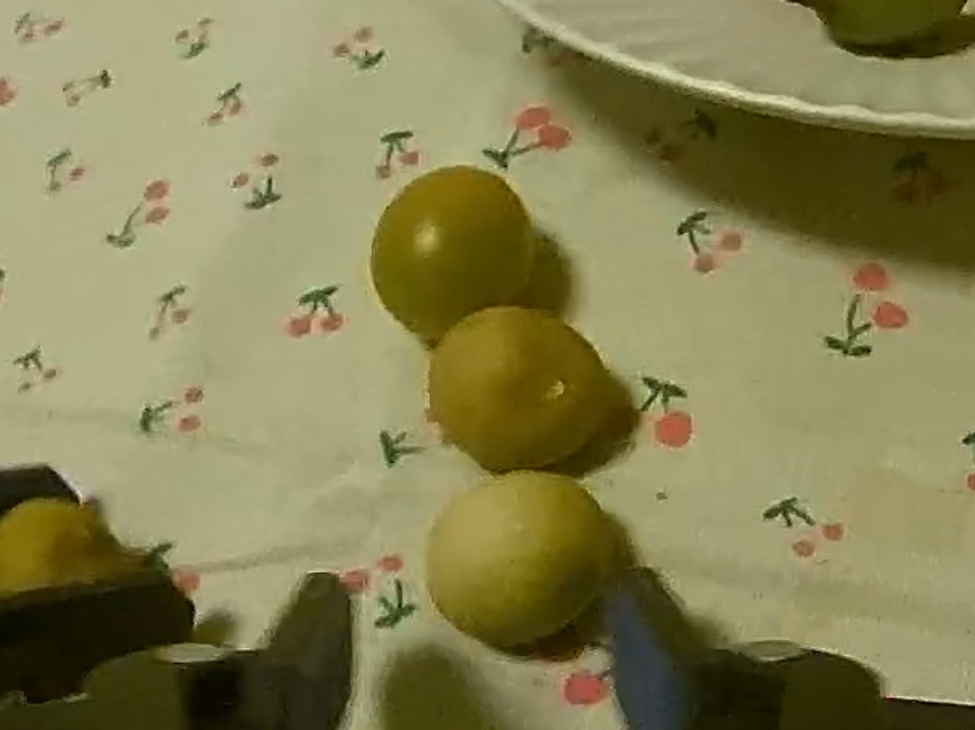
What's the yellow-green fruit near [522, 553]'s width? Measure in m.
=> 0.028 m
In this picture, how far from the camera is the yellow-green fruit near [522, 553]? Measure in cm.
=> 16.8 cm
